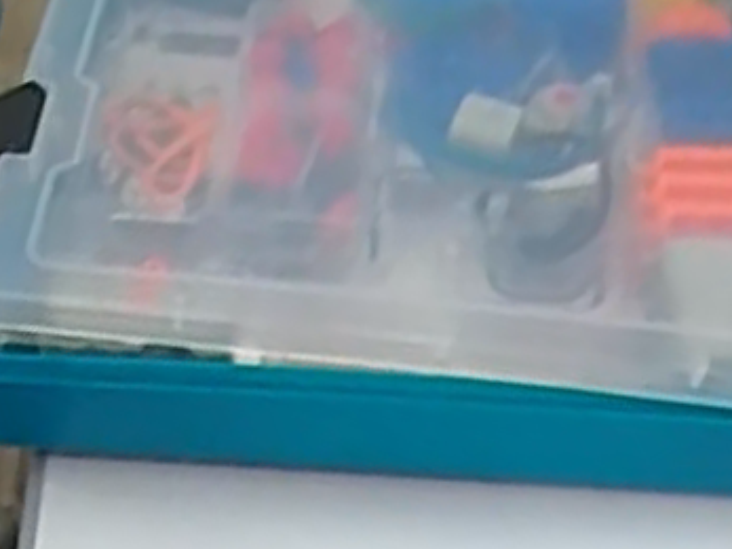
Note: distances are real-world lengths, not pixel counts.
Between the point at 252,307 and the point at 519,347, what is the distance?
7.3 centimetres

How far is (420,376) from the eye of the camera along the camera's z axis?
1.278ft

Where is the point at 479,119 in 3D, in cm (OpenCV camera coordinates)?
(3.4, -4.8, 44.9)

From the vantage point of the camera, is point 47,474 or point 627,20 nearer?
point 47,474

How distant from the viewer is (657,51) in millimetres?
509

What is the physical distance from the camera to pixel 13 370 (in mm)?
388

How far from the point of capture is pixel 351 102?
1.591 ft

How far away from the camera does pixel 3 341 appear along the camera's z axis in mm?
385

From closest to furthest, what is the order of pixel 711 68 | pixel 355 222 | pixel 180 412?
1. pixel 180 412
2. pixel 355 222
3. pixel 711 68

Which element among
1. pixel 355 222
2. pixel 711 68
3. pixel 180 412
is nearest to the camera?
pixel 180 412

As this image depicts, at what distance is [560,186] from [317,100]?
0.089m

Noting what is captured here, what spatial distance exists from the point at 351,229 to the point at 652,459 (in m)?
0.113

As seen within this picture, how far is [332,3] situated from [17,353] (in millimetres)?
199

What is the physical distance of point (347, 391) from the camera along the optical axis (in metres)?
0.396

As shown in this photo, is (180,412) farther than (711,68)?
No

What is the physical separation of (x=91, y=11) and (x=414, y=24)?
0.122 m

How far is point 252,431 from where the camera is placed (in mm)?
406

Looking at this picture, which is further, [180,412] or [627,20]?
[627,20]

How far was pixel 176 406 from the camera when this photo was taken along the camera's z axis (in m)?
0.398

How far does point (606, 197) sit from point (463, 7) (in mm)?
115

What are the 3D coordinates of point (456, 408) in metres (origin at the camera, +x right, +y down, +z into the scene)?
(0.024, 0.037, 0.398)

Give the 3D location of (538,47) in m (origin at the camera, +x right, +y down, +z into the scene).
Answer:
(0.059, -0.079, 0.508)

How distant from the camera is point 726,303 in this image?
41.0 cm
